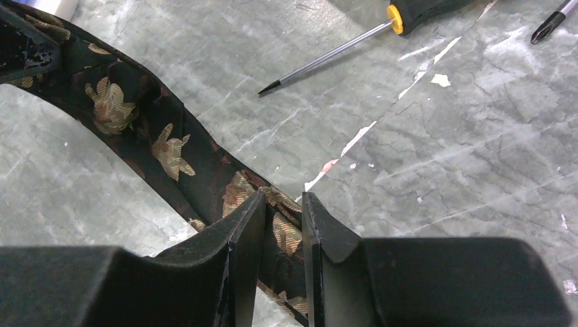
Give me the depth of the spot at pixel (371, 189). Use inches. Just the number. 5.9
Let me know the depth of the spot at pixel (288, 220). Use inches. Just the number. 5.8
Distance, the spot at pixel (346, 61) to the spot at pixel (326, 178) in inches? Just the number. 2.4
